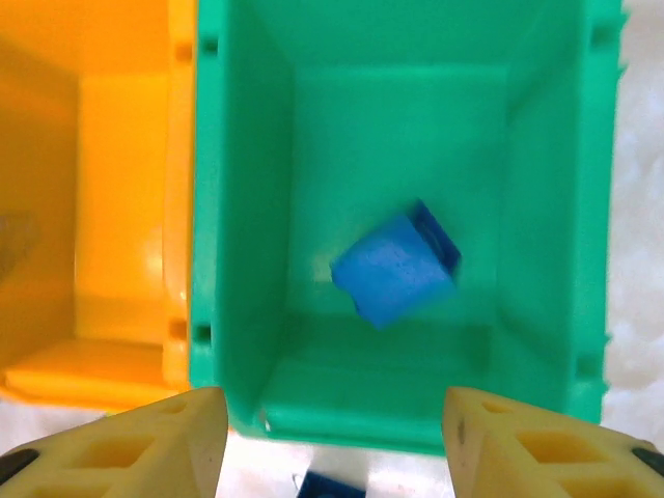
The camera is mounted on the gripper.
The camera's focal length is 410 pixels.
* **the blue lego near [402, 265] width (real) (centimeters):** 3.3
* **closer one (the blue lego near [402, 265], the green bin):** blue lego
